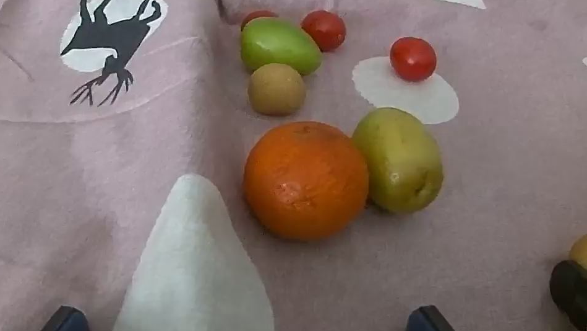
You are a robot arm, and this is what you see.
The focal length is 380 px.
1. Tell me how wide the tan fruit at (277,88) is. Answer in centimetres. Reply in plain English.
2.7 cm wide.
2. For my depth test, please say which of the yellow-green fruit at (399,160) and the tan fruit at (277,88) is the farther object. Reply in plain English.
The tan fruit is deeper.
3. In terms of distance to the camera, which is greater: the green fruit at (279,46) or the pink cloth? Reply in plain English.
I'd go with the green fruit.
